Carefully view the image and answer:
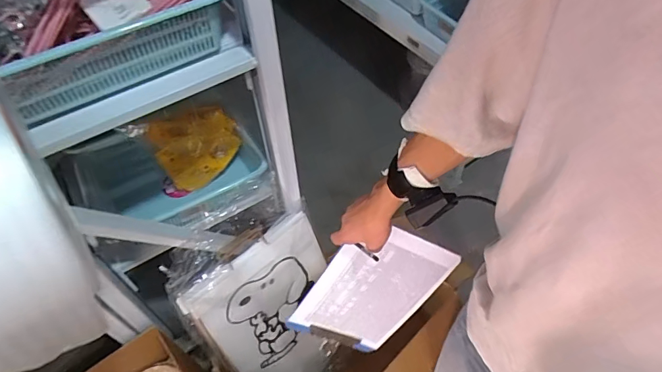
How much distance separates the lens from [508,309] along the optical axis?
0.471 m

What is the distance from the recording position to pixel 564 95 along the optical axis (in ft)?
0.921

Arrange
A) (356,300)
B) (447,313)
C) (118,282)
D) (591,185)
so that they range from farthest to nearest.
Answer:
(447,313)
(118,282)
(356,300)
(591,185)

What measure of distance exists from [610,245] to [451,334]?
474mm

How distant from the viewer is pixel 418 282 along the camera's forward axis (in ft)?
2.620

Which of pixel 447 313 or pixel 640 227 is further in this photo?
pixel 447 313

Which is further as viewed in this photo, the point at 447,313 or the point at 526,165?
the point at 447,313

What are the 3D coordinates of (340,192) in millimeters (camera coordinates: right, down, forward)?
(40, 29, 1780)

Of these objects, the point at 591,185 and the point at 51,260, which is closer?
the point at 591,185

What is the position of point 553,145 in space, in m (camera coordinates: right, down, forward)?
(0.164, -0.030, 0.316)

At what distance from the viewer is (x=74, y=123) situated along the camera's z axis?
639 mm

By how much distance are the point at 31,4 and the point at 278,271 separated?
2.350ft

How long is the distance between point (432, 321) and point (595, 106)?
36.23 inches

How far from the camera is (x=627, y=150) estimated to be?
9.56 inches

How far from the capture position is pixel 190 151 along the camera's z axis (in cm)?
103.4

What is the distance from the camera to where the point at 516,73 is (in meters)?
0.343

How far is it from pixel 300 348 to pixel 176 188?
1.860ft

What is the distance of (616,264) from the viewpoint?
0.924 ft

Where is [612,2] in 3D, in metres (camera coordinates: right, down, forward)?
(0.149, -0.097, 0.226)

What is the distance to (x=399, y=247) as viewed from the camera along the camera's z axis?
746 millimetres

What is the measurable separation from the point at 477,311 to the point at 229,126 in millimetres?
730

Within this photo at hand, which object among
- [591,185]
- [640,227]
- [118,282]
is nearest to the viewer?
[640,227]

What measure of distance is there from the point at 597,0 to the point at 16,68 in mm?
620
